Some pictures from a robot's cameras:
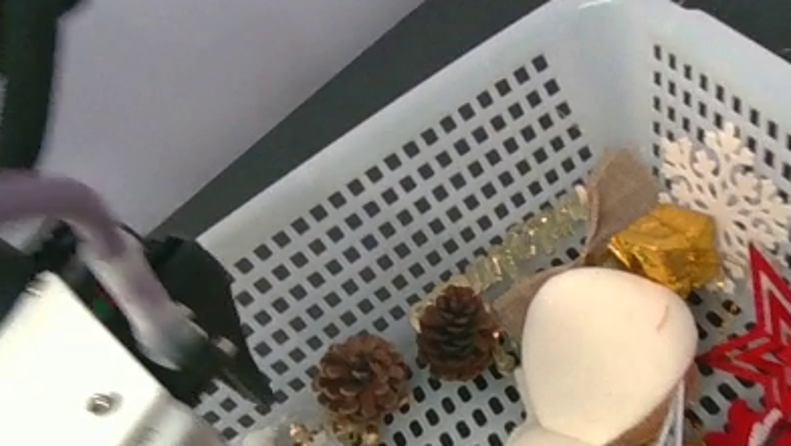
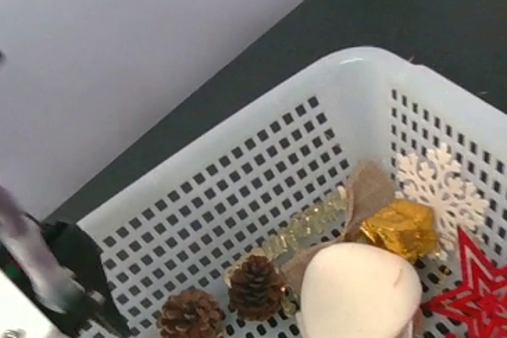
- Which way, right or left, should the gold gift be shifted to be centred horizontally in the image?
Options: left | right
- left
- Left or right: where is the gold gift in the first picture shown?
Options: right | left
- right
